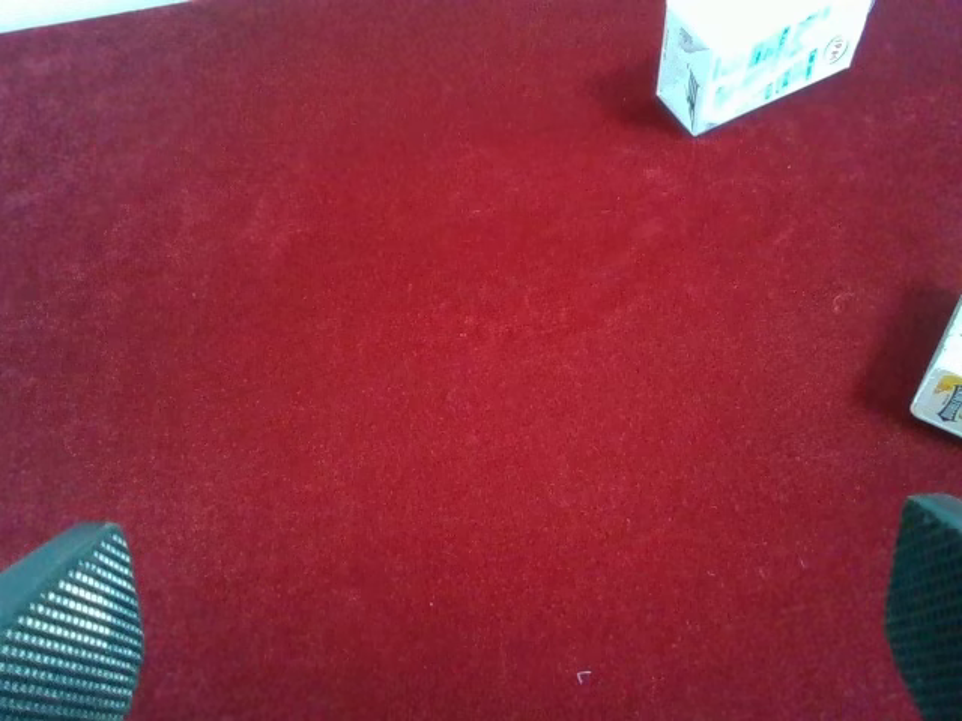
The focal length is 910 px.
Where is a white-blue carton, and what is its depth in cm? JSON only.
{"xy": [759, 53], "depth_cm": 48.4}
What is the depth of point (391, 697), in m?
0.353
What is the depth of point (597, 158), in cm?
51.0
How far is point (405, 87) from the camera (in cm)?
55.4
